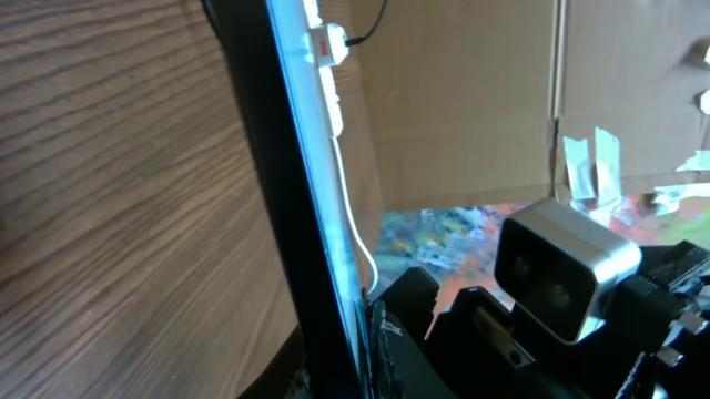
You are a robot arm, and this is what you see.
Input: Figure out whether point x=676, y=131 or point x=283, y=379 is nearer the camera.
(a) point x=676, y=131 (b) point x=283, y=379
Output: (b)
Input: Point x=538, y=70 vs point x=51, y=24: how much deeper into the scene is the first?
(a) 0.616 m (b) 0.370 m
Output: (a)
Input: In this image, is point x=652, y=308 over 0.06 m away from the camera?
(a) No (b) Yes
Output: (b)
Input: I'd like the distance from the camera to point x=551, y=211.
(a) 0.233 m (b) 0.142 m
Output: (b)
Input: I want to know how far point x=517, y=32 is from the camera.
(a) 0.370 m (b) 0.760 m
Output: (b)
